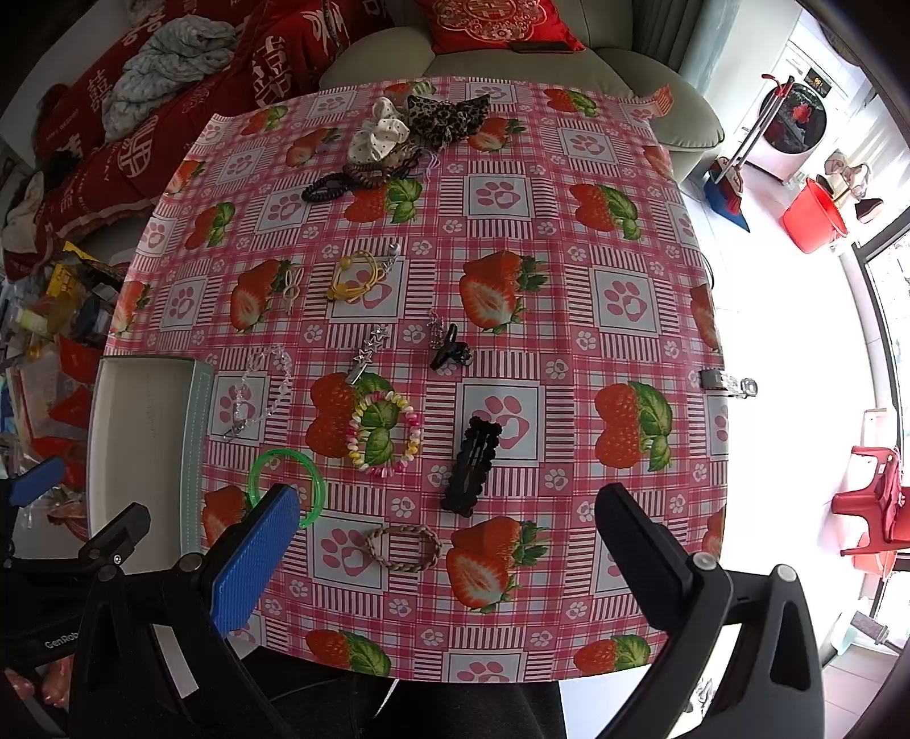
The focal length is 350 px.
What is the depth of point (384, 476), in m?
0.278
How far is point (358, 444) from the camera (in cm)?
29.1
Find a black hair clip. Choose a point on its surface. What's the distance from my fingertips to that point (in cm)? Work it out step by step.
Where the fingertips would meet: at (449, 484), depth ~ 12.9 cm
Black hair clip: at (475, 457), depth ~ 27.7 cm
Forward = object depth - fingertip depth = 27.7 - 12.9 = 14.8 cm
Right of the fingertips ~ 2.3 cm
Down from the fingertips ~ 2.0 cm
Distance = sqrt(forward**2 + right**2 + down**2) = sqrt(14.8**2 + 2.3**2 + 2.0**2) = 15.1 cm
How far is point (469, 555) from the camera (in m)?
0.267
